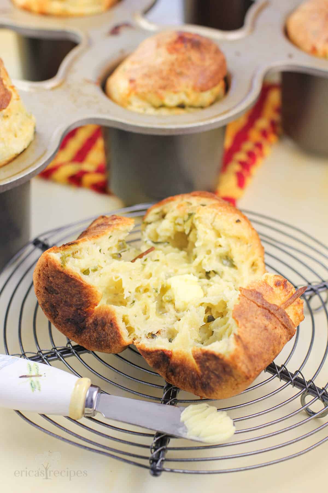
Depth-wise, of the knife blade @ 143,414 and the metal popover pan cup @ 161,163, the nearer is the knife blade.
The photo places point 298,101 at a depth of 19.0 in.
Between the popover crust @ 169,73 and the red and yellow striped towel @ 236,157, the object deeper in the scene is the red and yellow striped towel.
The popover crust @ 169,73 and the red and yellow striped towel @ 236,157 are 3.7 in apart.
